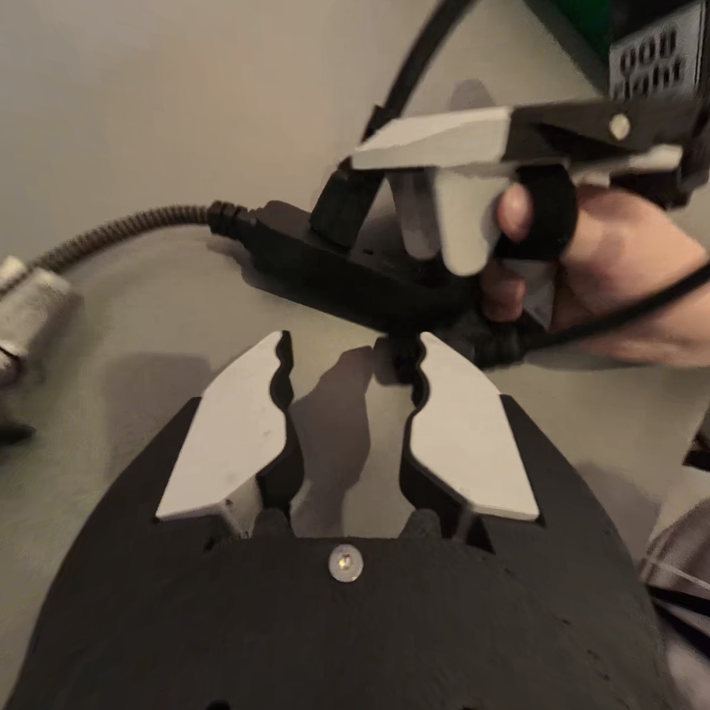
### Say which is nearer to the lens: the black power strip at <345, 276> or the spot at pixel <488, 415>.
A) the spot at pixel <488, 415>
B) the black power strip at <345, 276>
A) the spot at pixel <488, 415>

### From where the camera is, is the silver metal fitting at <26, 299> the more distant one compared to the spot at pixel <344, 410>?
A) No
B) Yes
A) No

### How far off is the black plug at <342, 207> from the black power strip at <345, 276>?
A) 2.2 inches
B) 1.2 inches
B) 1.2 inches

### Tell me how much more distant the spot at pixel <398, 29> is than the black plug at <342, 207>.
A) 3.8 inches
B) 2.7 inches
B) 2.7 inches

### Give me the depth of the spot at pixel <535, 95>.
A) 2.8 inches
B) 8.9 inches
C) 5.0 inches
B) 8.9 inches

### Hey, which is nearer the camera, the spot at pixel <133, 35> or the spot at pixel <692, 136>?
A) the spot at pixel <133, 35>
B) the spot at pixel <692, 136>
B) the spot at pixel <692, 136>

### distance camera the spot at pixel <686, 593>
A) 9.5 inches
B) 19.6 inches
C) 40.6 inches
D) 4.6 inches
A) 9.5 inches

